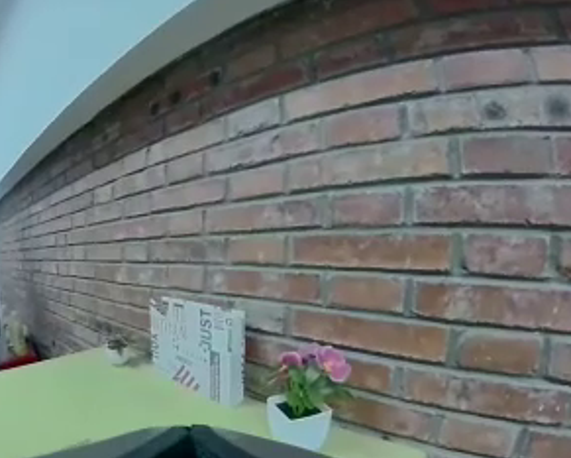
which farther the point at 205,24 or the point at 101,89: the point at 101,89
camera range to the point at 8,335: 0.984 m
closer to camera (the point at 110,264 vs the point at 6,321): the point at 110,264
3D dist the point at 67,262 to the point at 205,24: 0.911 m
distance from camera to the point at 67,262: 0.892 m
